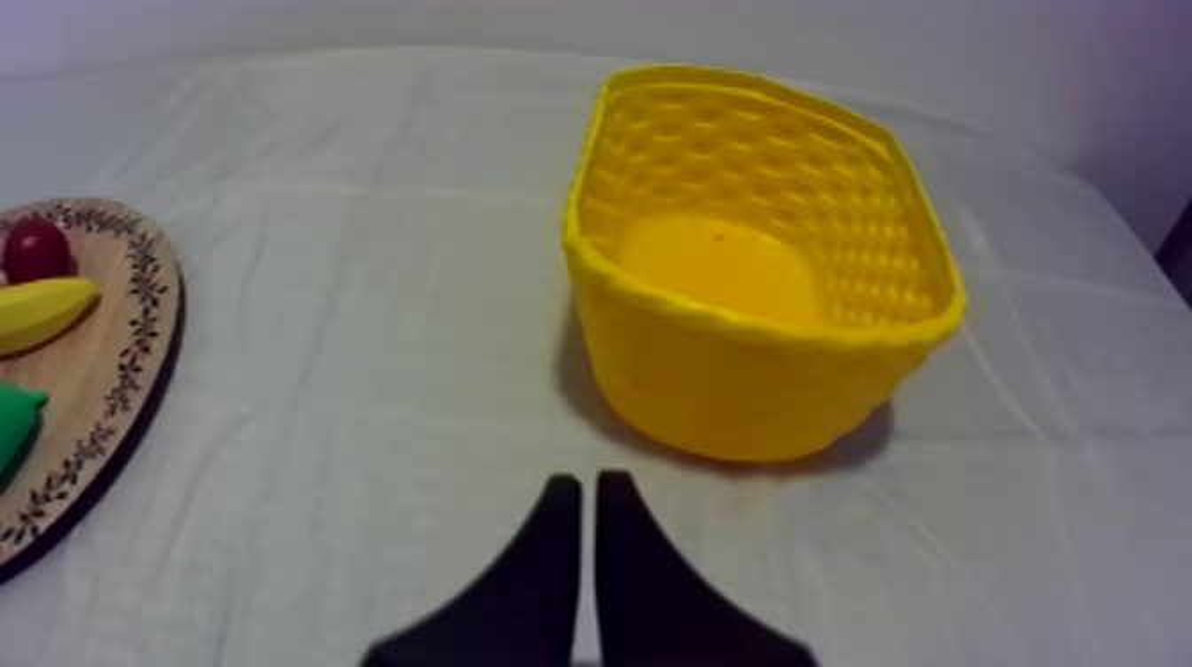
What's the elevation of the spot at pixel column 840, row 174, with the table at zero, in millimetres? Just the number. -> 61
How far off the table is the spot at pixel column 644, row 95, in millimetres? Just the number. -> 85
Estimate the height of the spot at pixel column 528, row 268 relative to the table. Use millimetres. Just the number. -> 0
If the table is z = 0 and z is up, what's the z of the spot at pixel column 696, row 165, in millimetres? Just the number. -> 38
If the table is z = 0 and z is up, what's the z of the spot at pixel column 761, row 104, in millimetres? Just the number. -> 87
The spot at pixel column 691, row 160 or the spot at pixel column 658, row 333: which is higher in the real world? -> spot at pixel column 658, row 333
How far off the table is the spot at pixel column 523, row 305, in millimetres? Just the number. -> 0
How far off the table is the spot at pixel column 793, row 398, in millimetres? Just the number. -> 63
